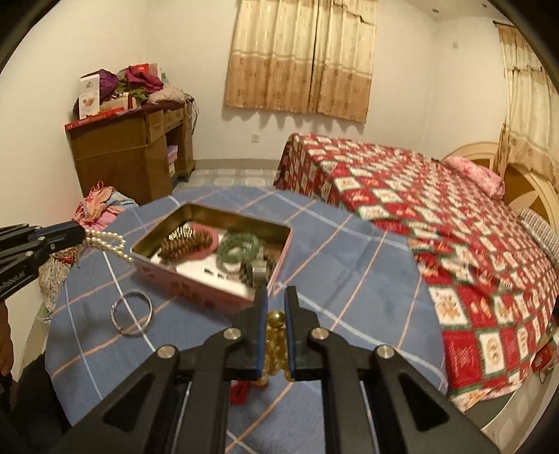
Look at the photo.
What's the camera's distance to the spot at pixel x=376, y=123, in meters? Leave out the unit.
2.041
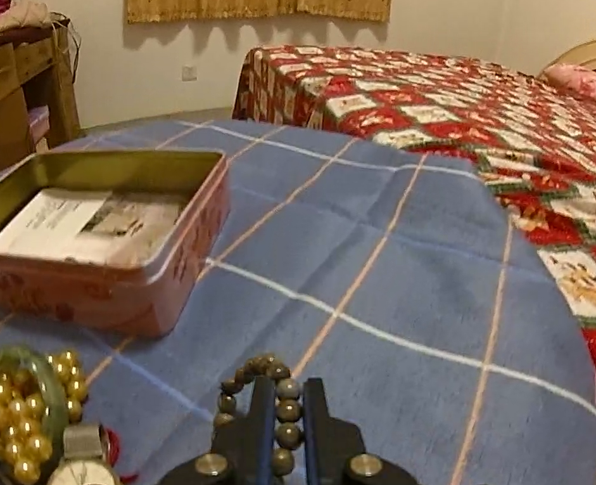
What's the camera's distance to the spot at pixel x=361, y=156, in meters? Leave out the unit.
0.383
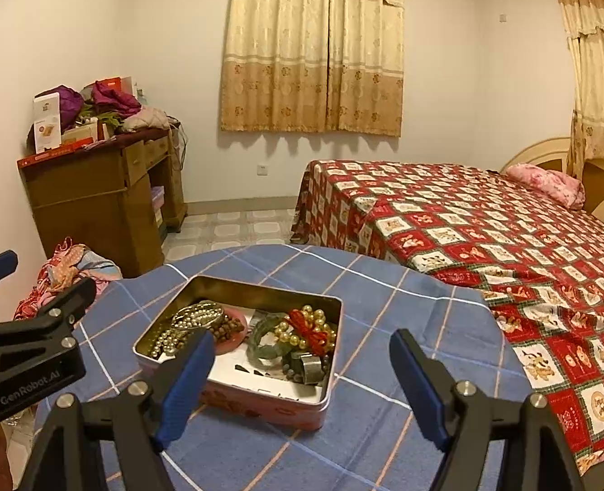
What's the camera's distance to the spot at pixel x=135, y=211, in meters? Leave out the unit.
1.085
